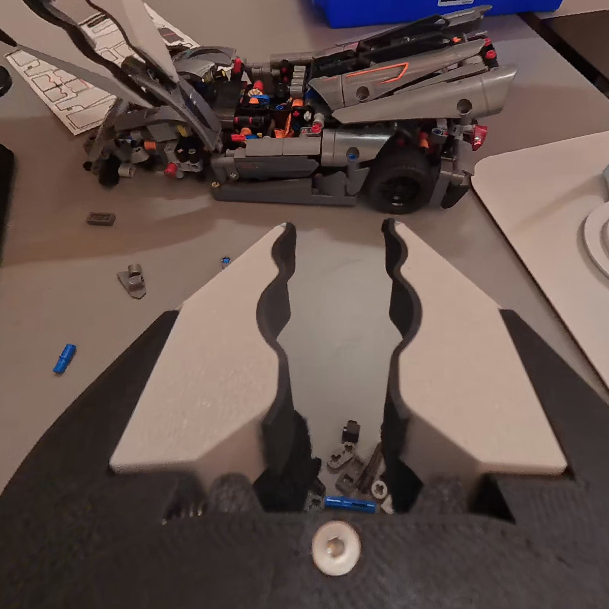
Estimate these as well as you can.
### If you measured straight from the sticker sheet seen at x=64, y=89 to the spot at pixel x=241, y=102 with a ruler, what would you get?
It comes to 18.8cm.

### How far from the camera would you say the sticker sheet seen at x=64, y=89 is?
Maybe 36.7cm.

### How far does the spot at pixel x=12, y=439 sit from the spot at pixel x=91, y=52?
Around 20.1cm, point to point.

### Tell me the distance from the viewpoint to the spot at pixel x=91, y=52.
Its depth is about 21.3cm.

